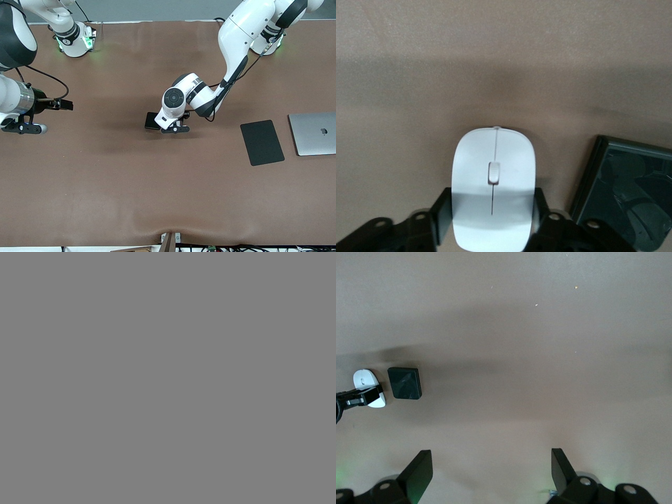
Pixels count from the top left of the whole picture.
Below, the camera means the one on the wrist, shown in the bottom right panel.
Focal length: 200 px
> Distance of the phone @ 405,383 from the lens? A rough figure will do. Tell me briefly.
The estimated depth of the phone @ 405,383 from the camera is 20 inches.
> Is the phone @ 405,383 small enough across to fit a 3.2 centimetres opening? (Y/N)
N
